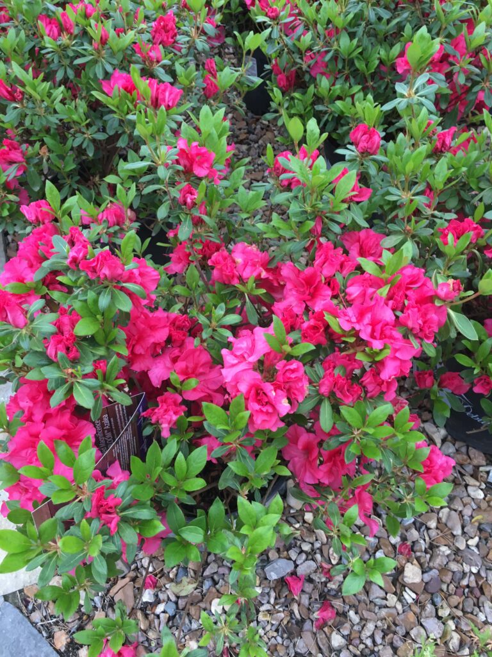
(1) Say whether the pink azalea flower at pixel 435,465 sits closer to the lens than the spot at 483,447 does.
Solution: Yes.
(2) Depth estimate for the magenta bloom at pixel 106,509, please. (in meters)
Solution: About 0.663 meters.
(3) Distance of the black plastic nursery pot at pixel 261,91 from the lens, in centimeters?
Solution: About 165.2 centimeters.
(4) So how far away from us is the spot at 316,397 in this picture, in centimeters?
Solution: About 75.8 centimeters.
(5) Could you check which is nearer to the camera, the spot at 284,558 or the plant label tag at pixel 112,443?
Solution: The plant label tag at pixel 112,443.
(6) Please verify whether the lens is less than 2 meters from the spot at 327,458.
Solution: Yes.
